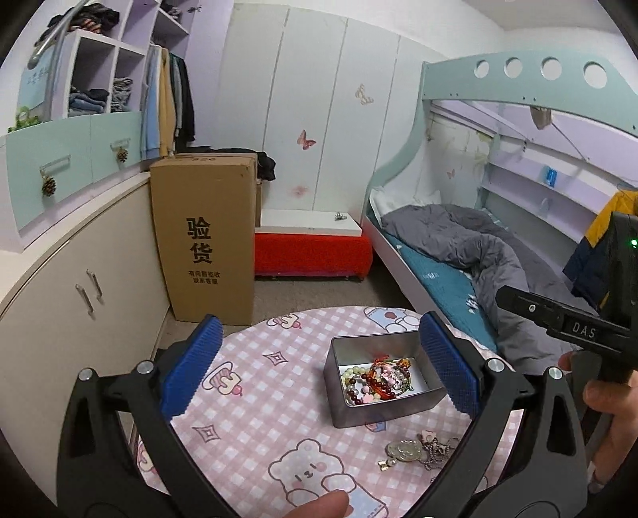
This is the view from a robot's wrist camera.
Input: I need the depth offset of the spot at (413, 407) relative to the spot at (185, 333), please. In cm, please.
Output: -85.6 cm
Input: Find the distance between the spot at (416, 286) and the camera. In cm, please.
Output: 112.3 cm
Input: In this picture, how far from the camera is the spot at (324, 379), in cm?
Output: 28.7 cm
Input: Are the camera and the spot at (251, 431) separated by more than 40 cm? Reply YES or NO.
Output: NO
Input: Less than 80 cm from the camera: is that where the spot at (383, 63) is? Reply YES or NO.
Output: NO
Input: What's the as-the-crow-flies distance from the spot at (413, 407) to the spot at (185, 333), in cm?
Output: 121.2 cm
